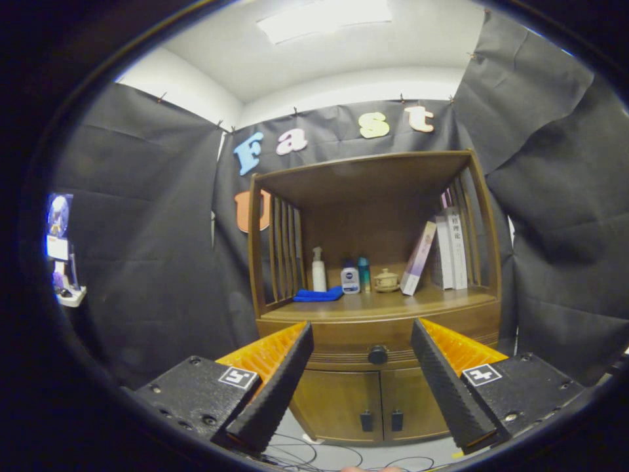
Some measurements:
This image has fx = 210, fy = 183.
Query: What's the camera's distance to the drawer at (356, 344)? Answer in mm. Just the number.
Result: 371
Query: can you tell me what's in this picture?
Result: a two-jawed gripper is in front of a wooden cabinet with bottles, books and a blue cloth on its shelf, with black sheeting and colourful letters on the walls around it.
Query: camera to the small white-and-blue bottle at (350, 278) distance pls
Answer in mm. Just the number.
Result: 697
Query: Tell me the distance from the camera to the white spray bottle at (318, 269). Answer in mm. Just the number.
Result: 730
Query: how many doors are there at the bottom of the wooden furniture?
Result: there are two doors.
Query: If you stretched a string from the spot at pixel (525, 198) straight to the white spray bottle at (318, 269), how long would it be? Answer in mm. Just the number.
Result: 985
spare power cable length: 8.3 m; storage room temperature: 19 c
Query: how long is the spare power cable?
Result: the spare power cable is 8.3 m long.
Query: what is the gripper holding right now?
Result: nothing, it's empty
